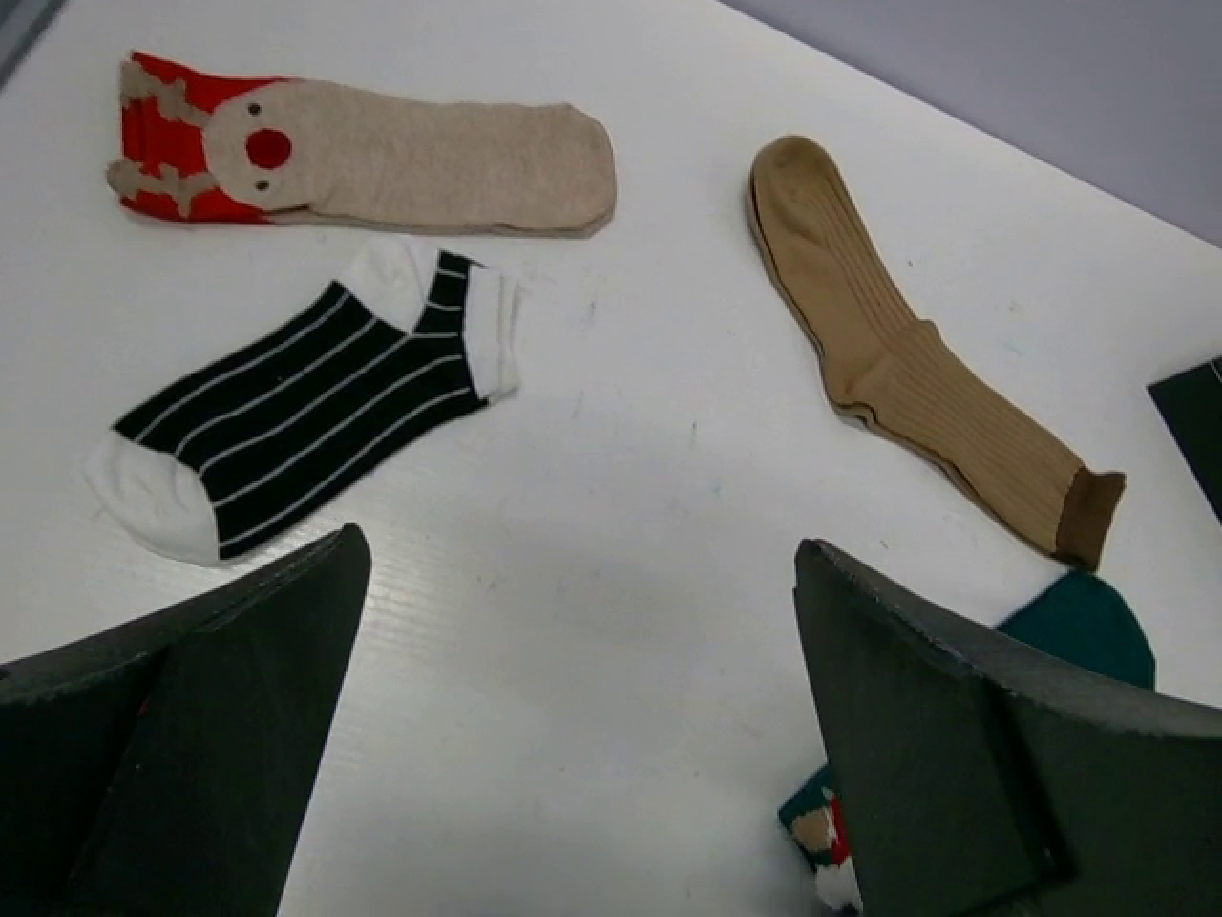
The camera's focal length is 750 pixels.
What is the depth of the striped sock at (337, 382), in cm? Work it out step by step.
Actual span: about 20.7 cm
Edges: (115, 519), (508, 279)
Span in pixels = sqrt((508 - 115)^2 + (519 - 279)^2) = 460 px
Depth = focal length * actual span / span in pixels = 750 * 20.7 / 460 = 33.8 cm
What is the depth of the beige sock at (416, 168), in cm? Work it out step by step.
Actual span: about 24.4 cm
Edges: (121, 132), (616, 193)
Span in pixels = sqrt((616 - 121)^2 + (193 - 132)^2) = 499 px
Depth = focal length * actual span / span in pixels = 750 * 24.4 / 499 = 36.7 cm
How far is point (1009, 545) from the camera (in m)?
0.443
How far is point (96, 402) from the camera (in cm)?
32.2
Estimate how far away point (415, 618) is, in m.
0.335
